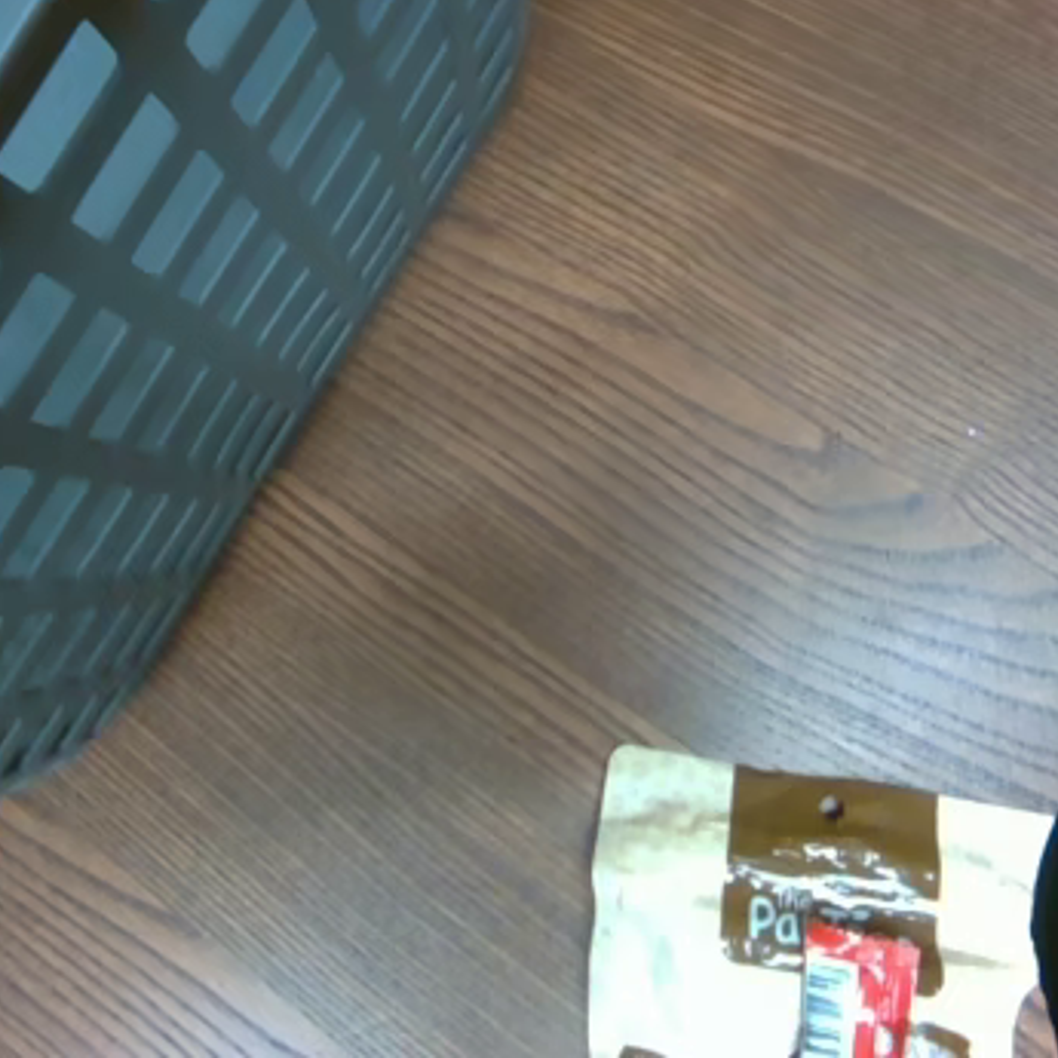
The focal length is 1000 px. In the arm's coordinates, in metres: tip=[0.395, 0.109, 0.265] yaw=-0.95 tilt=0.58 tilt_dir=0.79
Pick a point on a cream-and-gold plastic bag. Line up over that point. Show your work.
Cream-and-gold plastic bag: pixel (743, 847)
Going straight down, the gripper lands at: (575, 686)
Offset right in the picture ≈ 0.058 m
Offset up in the picture ≈ -0.053 m
Picture right, in the arm's axes = (cos(yaw), sin(yaw)) = (cos(-0.95), sin(-0.95)) = (0.582, -0.813)
Picture up, in the arm's axes = (-sin(yaw), cos(yaw)) = (0.813, 0.582)
Move = offset right × picture right + offset up × picture up = 0.058 × (0.582, -0.813) + (-0.053) × (0.813, 0.582) = (-0.009, -0.078) m
Target = tip + move = (0.395, 0.109) + (-0.009, -0.078) = (0.386, 0.031) m
Distance to move = √((-0.009)² + (-0.078)²) = 0.079 m
Lined up to begin with (within 0.02 m)? 0.079 ≥ 0.02, so no
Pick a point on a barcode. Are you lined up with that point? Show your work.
Barcode: pixel (832, 992)
Going straight down, the gripper lands at: (575, 686)
Offset right in the picture ≈ 0.083 m
Offset up in the picture ≈ -0.092 m
Picture right, in the arm's axes = (cos(yaw), sin(yaw)) = (cos(-0.95), sin(-0.95)) = (0.582, -0.813)
Picture up, in the arm's axes = (-sin(yaw), cos(yaw)) = (0.813, 0.582)
Move = offset right × picture right + offset up × picture up = 0.083 × (0.582, -0.813) + (-0.092) × (0.813, 0.582) = (-0.026, -0.121) m
Target = tip + move = (0.395, 0.109) + (-0.026, -0.121) = (0.369, -0.012) m
Distance to move = √((-0.026)² + (-0.121)²) = 0.124 m
Lined up (within 0.02 m)? 0.124 ≥ 0.02, so no
